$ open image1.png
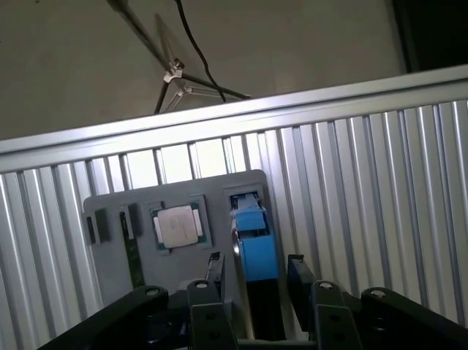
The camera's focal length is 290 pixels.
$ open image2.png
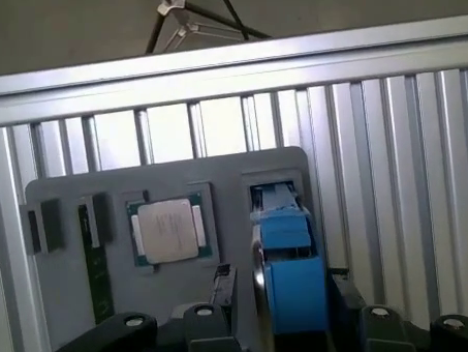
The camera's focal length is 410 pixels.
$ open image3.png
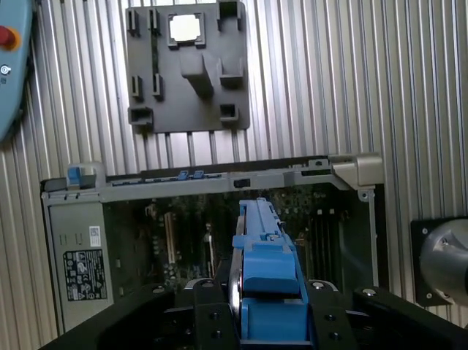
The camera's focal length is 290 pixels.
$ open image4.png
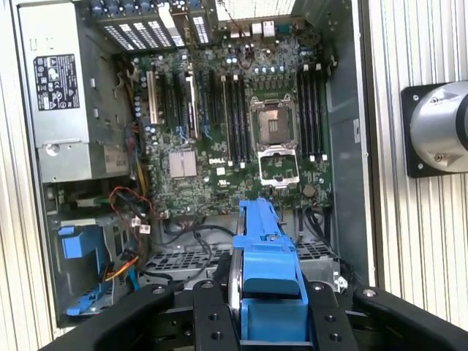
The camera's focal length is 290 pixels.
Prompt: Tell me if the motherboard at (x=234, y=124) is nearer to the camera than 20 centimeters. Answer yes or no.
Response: No.

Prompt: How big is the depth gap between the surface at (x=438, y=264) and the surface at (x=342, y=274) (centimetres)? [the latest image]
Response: 9.7

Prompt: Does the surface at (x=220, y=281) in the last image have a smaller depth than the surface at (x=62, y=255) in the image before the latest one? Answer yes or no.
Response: Yes.

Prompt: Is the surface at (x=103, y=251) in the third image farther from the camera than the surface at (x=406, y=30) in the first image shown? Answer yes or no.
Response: No.

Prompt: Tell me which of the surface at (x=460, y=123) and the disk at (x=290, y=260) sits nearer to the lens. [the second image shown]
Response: disk at (x=290, y=260)

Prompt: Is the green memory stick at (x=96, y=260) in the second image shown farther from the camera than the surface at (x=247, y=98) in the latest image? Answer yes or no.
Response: No.

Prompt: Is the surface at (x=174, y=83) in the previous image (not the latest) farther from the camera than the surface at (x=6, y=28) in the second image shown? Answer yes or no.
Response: No.

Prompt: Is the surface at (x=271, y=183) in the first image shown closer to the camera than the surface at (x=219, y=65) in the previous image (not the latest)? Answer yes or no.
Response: Yes.

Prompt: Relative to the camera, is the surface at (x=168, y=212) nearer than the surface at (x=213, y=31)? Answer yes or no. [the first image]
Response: Yes.

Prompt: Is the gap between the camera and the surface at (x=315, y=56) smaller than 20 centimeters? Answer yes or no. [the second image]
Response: No.

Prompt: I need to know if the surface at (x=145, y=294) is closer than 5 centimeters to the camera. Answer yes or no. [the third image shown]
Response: No.

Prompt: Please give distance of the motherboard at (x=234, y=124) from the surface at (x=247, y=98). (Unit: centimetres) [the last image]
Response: 4.9

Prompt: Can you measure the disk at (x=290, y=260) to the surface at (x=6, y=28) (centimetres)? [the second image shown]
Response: 124.4

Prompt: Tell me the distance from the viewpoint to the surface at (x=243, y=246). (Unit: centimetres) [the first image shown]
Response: 17.1

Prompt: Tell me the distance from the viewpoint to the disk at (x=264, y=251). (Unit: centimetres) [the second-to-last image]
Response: 11.9

